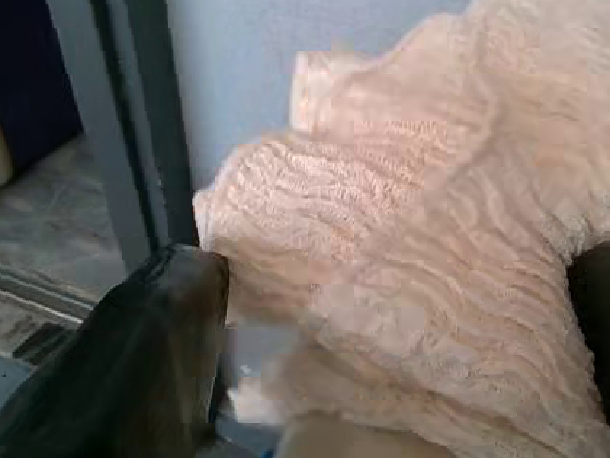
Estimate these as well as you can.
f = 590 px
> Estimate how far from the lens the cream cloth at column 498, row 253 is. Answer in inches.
3.4 in, roughly.
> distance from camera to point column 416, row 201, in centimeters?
Depth: 9.2 cm.
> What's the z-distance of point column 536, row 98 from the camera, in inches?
The depth is 4.1 in.
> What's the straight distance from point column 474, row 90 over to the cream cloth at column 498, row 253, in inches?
It comes to 1.3 in.
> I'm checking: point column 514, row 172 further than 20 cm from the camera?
no
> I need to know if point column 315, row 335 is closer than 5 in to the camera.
yes
